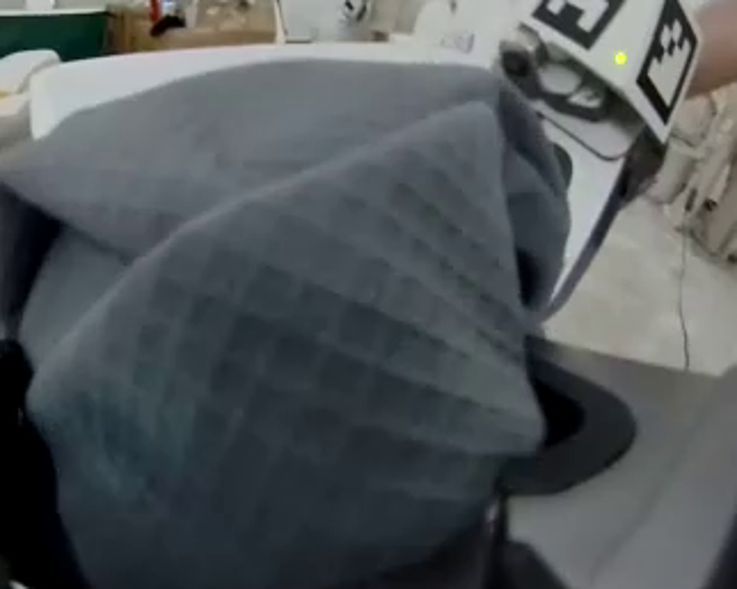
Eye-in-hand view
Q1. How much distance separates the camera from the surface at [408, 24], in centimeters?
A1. 282.5

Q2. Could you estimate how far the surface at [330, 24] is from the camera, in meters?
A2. 2.639

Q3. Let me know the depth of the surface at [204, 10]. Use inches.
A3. 52.9

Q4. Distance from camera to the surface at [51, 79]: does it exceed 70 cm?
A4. Nope

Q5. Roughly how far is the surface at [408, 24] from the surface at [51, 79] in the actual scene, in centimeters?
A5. 351.5

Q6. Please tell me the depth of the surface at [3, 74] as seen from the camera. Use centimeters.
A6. 78.0

